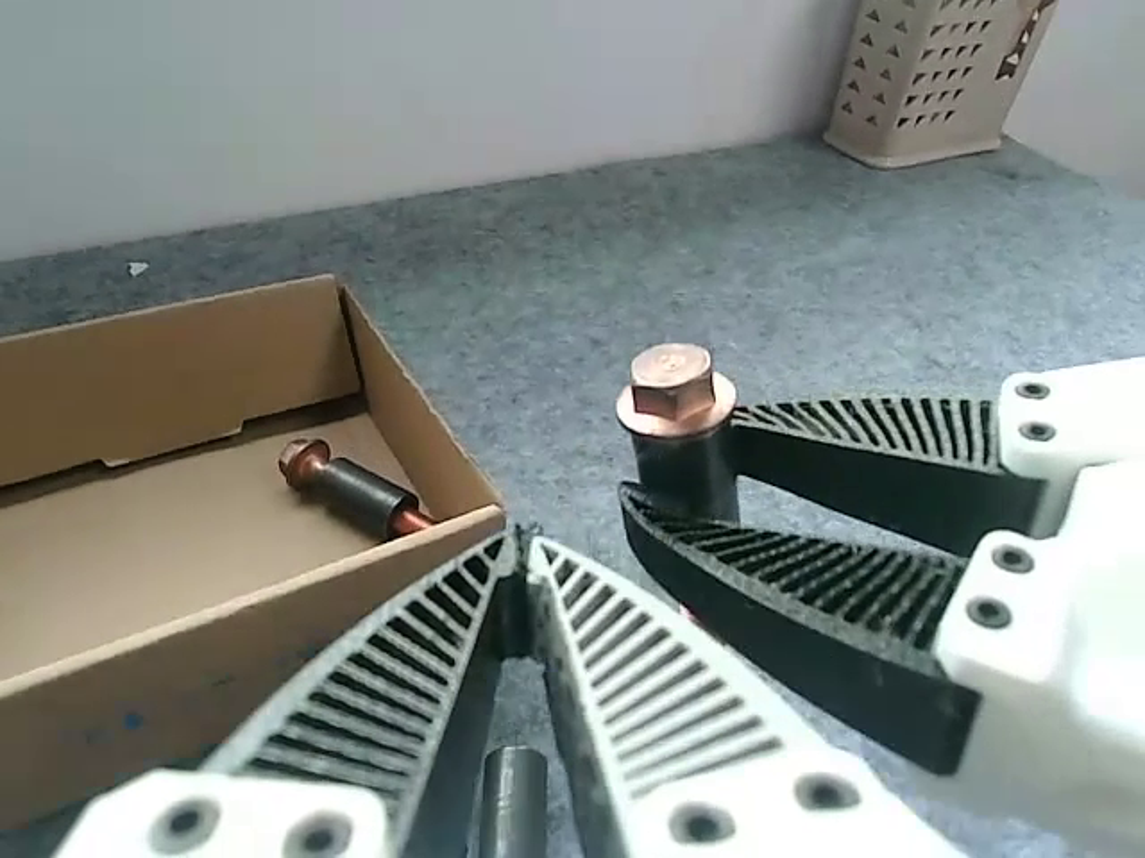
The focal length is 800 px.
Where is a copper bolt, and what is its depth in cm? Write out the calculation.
Location: (673, 397)
Endpoints: (625, 390), (734, 390)
Apparent size = 734 - 625 = 109 px
Real size ≈ 2.0 cm
Distance = focal length * real size / apparent size = 800 * 2.0 / 109 = 14.7 cm
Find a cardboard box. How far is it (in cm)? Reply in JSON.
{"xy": [172, 581], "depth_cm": 27.3}
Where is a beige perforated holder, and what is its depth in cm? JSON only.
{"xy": [936, 70], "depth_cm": 57.3}
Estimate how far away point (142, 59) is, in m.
0.39
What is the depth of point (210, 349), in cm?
31.1
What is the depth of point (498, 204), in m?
0.50
